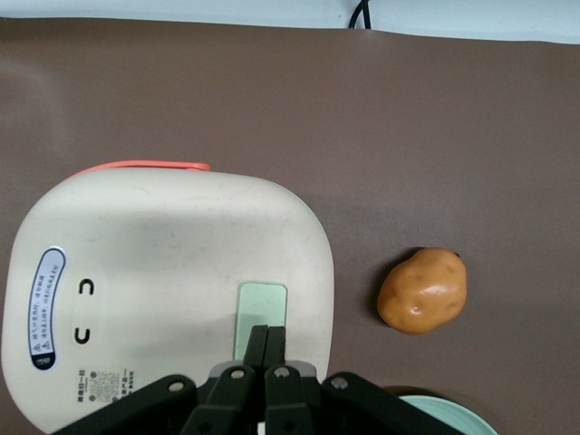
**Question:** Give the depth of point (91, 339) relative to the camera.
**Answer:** Close to 18.2 cm.

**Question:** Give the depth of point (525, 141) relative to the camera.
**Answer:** Close to 36.9 cm.

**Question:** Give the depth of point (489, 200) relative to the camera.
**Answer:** Close to 36.7 cm.

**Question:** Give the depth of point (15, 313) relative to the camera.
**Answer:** Close to 18.5 cm.

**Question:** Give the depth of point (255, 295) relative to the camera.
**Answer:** Close to 18.1 cm.

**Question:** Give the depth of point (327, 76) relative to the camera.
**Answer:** Close to 37.6 cm.

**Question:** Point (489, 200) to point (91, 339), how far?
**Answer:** About 37.3 cm apart.

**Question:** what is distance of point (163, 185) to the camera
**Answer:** Its depth is about 19.2 cm.

